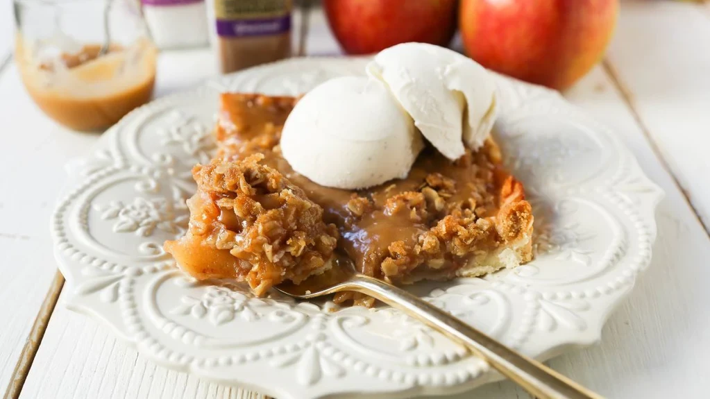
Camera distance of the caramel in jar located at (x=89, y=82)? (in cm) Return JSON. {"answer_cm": 46.4}
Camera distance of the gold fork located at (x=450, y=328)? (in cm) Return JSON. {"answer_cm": 33.2}
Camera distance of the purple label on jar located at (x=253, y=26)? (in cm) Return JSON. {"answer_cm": 52.1}
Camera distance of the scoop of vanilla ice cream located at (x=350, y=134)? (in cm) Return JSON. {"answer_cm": 39.7}
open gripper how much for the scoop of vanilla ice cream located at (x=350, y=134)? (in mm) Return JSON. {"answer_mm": 60}
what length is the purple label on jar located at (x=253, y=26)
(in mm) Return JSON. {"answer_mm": 41}
